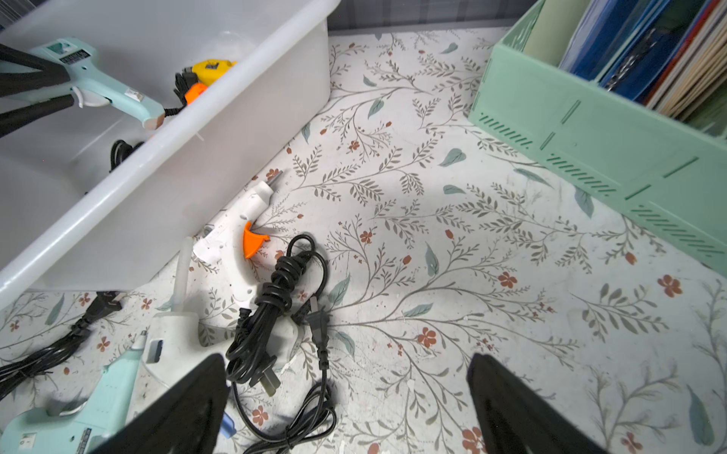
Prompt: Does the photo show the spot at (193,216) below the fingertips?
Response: No.

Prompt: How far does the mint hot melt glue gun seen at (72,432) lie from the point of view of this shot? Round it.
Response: 0.23 metres or so.

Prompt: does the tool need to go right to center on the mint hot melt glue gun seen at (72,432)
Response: no

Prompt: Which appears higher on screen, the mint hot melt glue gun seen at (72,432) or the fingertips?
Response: In the picture, the fingertips appear higher than the mint hot melt glue gun seen at (72,432).

